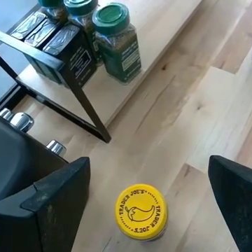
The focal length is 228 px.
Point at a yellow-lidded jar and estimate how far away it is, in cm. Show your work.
Location: (140, 211)
Endpoints: (114, 212), (167, 212)
Apparent size = 167 - 114 = 53 px
Physical size ≈ 4.9 cm
Depth = focal length × physical size / apparent size = 228 × 4.9 / 53 = 21.1 cm
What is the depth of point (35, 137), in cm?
39.4
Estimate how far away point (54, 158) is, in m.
0.24
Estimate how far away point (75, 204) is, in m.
0.09
